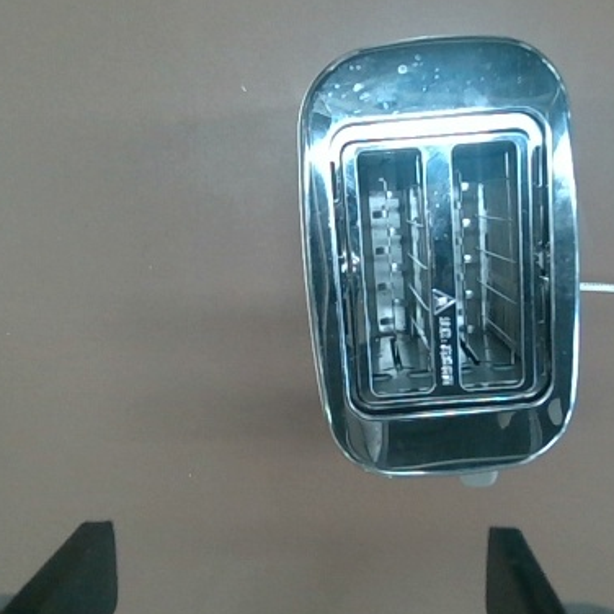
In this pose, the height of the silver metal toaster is 7.3 in.
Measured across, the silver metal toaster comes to 6.1 in.
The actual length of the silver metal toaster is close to 9.7 in.
